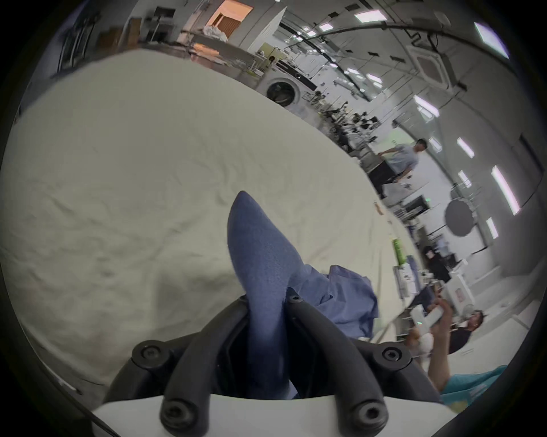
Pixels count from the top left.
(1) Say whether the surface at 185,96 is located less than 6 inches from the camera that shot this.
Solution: no
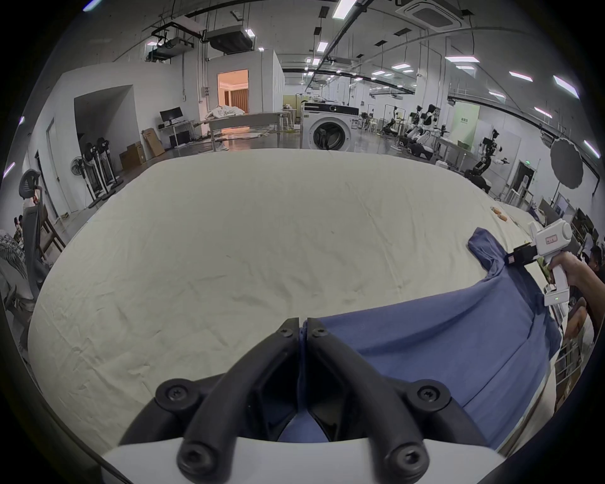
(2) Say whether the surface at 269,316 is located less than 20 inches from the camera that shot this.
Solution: yes
